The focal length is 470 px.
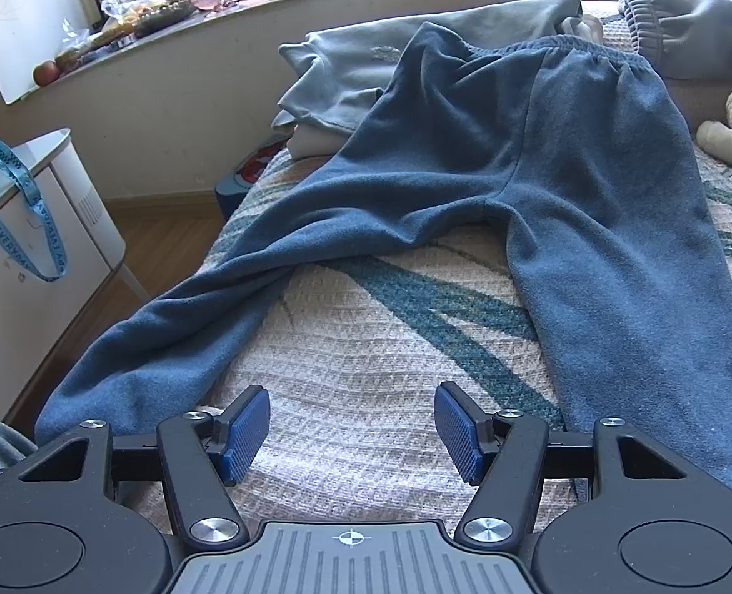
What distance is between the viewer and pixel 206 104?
0.968 metres

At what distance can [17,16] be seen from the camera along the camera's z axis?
3.394ft

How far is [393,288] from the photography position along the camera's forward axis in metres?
0.266

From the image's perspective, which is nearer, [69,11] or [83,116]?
[83,116]

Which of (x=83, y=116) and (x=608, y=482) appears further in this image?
(x=83, y=116)

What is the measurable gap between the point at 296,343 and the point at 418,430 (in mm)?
84

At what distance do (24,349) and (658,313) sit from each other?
76.1cm

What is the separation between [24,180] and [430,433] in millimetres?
664

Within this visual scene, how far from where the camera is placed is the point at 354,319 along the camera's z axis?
0.256 metres

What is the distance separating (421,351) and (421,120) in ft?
0.664

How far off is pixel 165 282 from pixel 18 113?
0.883m

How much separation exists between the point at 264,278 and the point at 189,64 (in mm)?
878

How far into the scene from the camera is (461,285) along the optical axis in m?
0.261

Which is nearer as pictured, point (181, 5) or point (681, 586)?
point (681, 586)

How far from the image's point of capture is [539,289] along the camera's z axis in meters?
0.230

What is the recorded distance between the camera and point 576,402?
18.4 cm

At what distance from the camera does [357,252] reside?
10.91 inches

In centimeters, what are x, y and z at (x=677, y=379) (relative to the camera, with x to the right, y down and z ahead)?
(14.2, 3.9, 17.7)

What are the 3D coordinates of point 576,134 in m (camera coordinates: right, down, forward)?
(0.146, -0.111, 0.285)

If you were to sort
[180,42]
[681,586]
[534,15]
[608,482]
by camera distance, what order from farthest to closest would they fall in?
[180,42] > [534,15] > [608,482] > [681,586]

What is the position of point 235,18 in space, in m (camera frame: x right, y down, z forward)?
(-0.261, -0.563, 0.796)

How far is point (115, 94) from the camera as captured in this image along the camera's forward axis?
1009 millimetres

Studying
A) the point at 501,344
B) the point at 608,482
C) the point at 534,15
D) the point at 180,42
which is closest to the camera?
the point at 608,482
